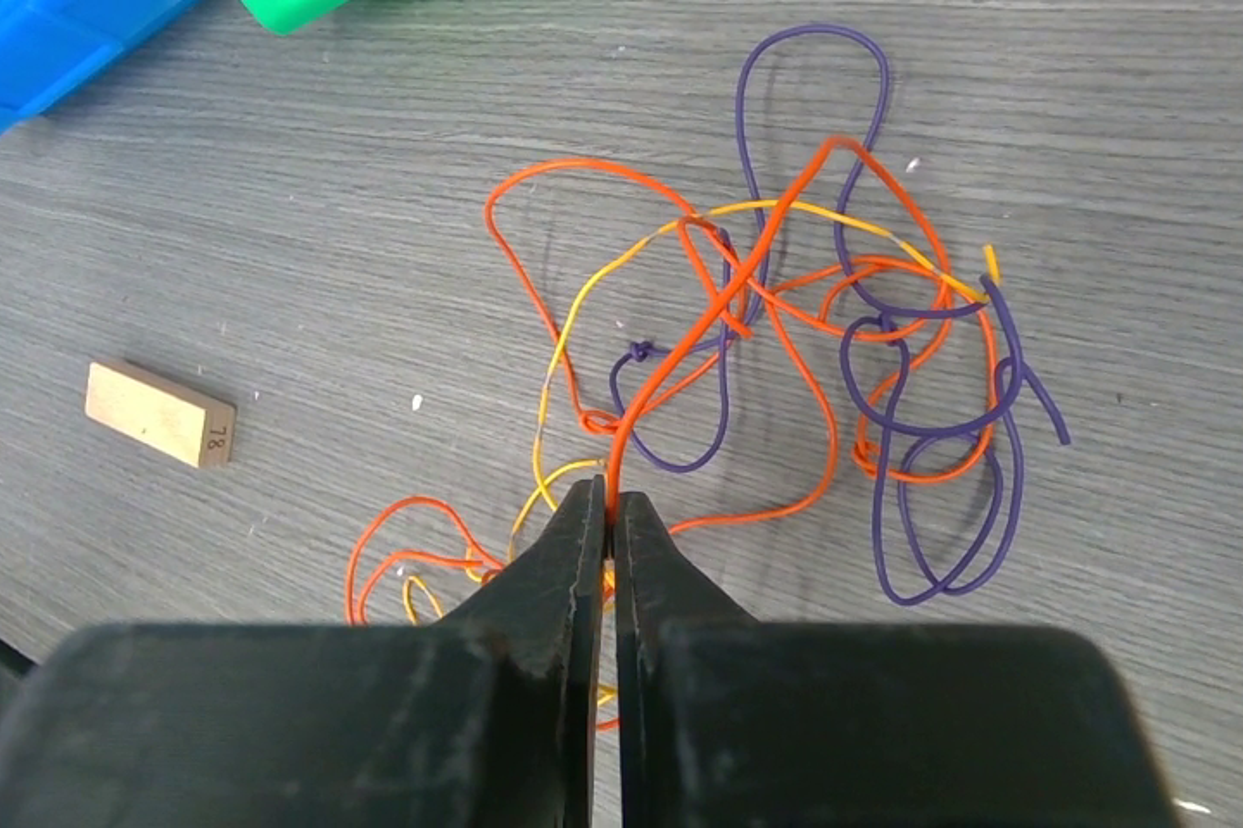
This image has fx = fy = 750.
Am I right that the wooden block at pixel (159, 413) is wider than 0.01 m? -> yes
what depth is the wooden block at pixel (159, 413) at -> 0.298 m
